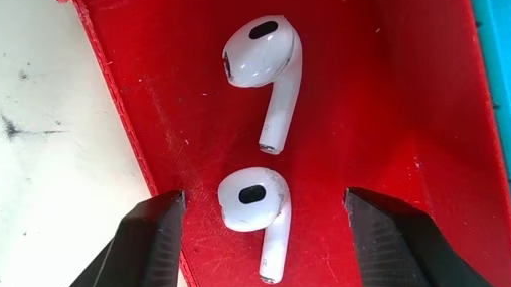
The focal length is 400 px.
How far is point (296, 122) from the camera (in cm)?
12.0
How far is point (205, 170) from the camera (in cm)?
12.0
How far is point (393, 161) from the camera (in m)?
0.125
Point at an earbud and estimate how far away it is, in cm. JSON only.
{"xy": [254, 194], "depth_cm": 11.0}
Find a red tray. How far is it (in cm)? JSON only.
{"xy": [359, 125], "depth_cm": 12.2}
